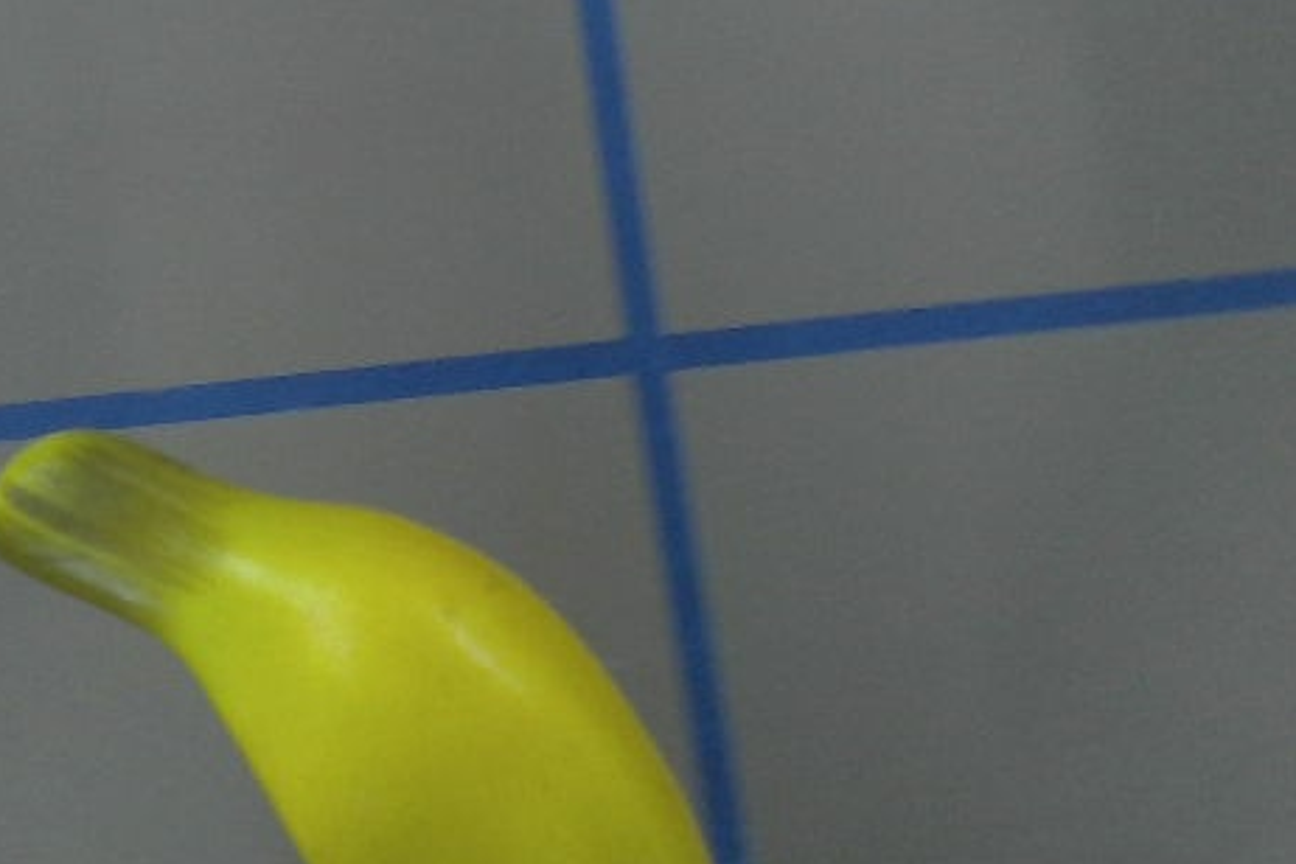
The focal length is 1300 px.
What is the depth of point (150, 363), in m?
0.35
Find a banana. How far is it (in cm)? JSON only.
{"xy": [481, 803], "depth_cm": 12.5}
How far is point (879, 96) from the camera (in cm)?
34.9
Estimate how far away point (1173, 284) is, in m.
0.35
